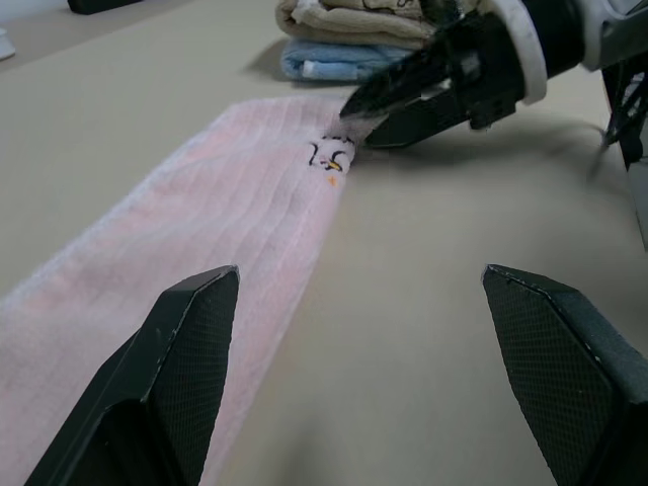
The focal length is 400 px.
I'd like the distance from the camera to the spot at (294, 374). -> About 6.1 in from the camera.
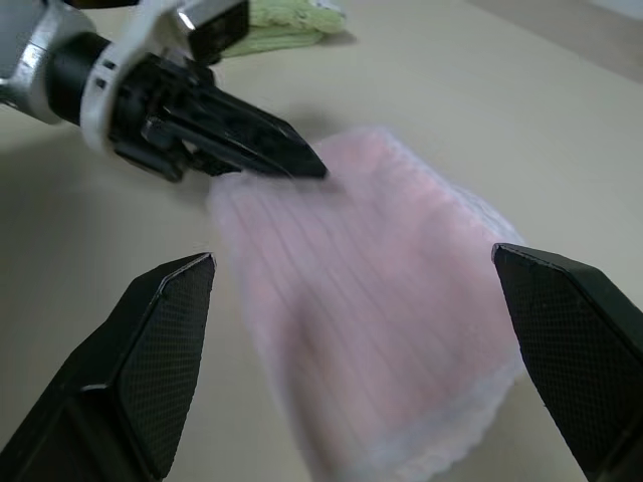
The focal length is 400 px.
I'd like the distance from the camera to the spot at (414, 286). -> About 7.6 in from the camera.
